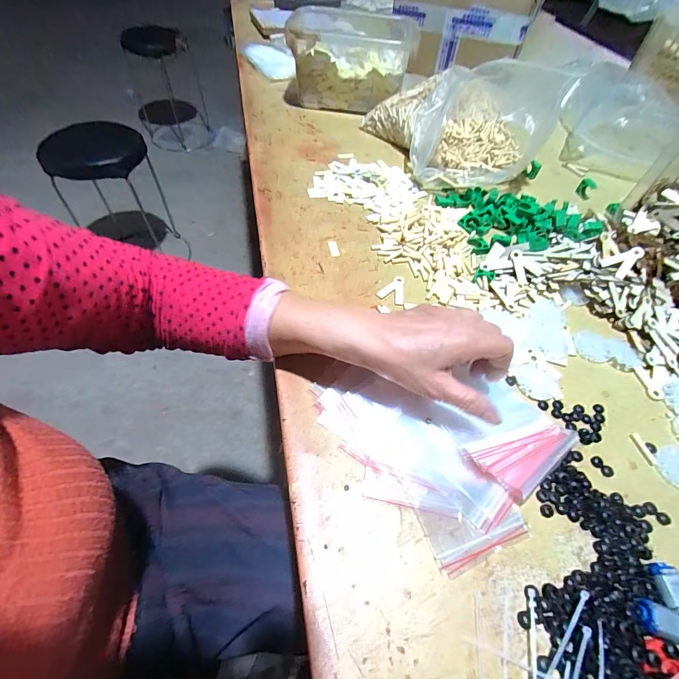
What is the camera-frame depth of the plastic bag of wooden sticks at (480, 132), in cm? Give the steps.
Edges: (360, 125), (567, 92)
Physical size across the view ~ 34.7 cm
Size in pixels = sqrt((567 - 360)**2 + (125 - 92)**2) = 210 px
Focal length ~ 340 px
Depth = focal length * physical size / size in pixels = 340 * 34.7 / 210 = 56.2 cm
